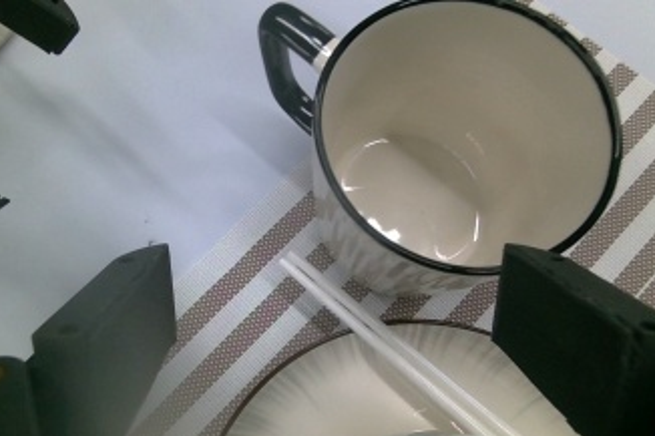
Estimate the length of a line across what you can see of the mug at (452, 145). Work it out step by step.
Physical size ≈ 8.6 cm
Opposite edges: (313, 150), (619, 141)
Apparent size = √((619 − 313)² + (150 − 141)²) = 306 px
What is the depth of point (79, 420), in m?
0.065
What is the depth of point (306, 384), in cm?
18.8
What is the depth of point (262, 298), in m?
0.213
